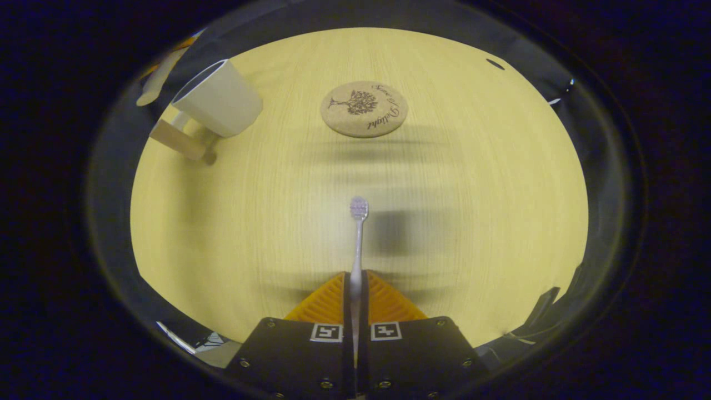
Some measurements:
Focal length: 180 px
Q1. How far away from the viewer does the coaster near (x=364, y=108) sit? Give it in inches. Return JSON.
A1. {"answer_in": 6.2}

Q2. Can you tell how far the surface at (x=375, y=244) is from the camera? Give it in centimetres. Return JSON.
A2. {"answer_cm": 14.3}

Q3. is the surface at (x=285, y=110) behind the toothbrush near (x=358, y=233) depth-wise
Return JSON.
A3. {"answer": true}

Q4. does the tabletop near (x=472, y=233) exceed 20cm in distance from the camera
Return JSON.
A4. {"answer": false}

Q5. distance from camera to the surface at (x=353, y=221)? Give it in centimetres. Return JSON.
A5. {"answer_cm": 14.6}

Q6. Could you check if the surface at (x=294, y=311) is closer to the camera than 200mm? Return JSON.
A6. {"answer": true}

